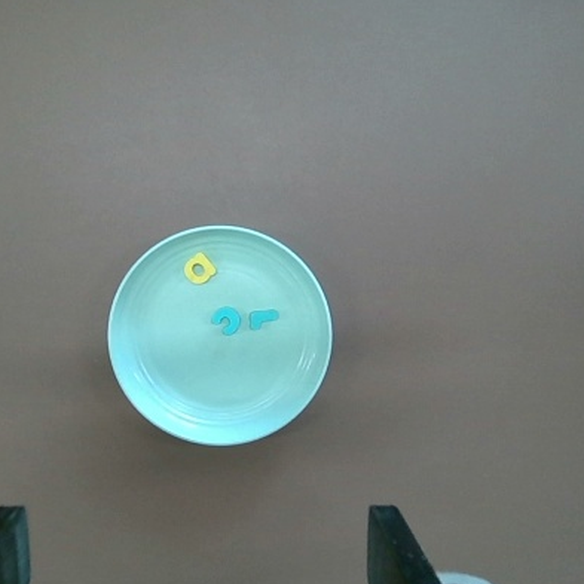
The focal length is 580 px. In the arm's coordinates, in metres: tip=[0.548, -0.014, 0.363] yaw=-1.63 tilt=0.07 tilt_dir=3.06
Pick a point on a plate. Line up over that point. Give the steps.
Plate: pixel (220, 317)
Where the gripper would land: (225, 307)
Error right in the picture: about -0.005 m
Error up in the picture: about -0.008 m
Picture right, in the arm's axes = (cos(yaw), sin(yaw)) = (cos(-1.63), sin(-1.63)) = (-0.059, -0.998)
Picture up, in the arm's axes = (-sin(yaw), cos(yaw)) = (0.998, -0.059)
Move = error right * picture right + error up * picture up = -0.005 * (-0.059, -0.998) + (-0.008) * (0.998, -0.059) = (-0.008, 0.005) m
New position = tip + move = (0.548, -0.014) + (-0.008, 0.005) = (0.540, -0.009) m
Distance to move = sqrt((-0.008)^2 + 0.005^2) = 0.009 m
Lined up to begin with (within 0.02 m)? 0.009 < 0.02, so yes
